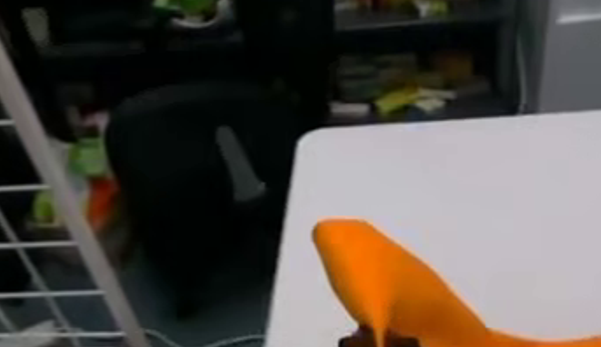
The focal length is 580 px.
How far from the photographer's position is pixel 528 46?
5.668ft

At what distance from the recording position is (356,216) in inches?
21.03

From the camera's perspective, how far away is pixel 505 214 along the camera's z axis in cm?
50.5

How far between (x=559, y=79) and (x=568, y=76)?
0.085ft

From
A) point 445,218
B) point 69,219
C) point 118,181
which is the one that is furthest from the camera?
point 118,181

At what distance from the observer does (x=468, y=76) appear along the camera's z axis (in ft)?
6.444

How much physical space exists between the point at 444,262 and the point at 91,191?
1419mm

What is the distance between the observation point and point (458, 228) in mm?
500

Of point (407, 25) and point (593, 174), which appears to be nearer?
point (593, 174)

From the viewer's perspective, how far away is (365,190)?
0.563 metres

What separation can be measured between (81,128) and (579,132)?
1.816 m

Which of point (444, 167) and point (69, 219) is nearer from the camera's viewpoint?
point (69, 219)

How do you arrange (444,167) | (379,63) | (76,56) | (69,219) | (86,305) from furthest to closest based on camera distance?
1. (379,63)
2. (76,56)
3. (86,305)
4. (444,167)
5. (69,219)

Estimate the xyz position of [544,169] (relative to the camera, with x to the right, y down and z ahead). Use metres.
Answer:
(0.238, -0.004, 0.546)

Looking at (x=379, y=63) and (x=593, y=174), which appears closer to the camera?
(x=593, y=174)

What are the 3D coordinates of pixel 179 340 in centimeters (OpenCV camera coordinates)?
(-30.1, 42.1, 145.3)

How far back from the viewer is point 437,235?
49.7 centimetres

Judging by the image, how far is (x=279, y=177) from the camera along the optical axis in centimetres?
120.4

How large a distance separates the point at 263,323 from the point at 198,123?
23.51 inches

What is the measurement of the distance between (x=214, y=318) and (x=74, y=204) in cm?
116.0

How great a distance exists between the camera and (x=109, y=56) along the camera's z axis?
1.733 meters

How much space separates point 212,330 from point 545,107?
1172 millimetres

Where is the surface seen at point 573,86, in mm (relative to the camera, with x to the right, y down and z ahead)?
(819, -259, 1672)
